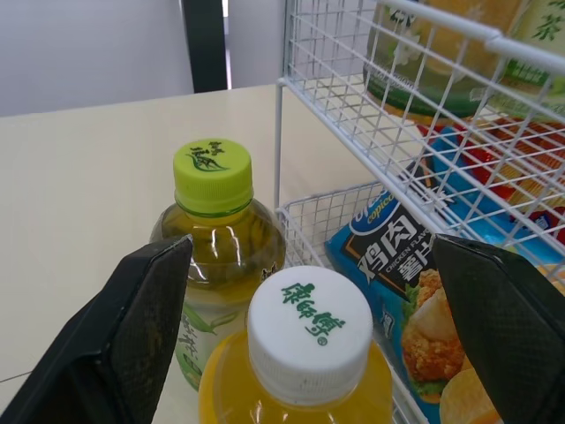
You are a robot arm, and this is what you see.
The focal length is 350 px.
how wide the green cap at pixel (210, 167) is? Around 2.8 cm
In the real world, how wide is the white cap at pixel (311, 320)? Around 2.8 cm
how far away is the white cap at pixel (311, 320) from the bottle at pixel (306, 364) Around 1.0 cm
